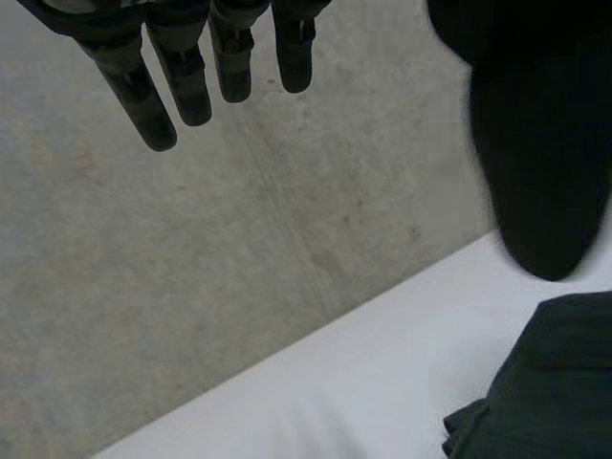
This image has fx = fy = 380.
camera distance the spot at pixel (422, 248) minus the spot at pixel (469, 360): 282 millimeters
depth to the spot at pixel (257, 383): 577 millimeters
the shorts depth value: 253 millimeters
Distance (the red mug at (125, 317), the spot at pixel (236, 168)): Red mug not found
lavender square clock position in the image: Not in frame
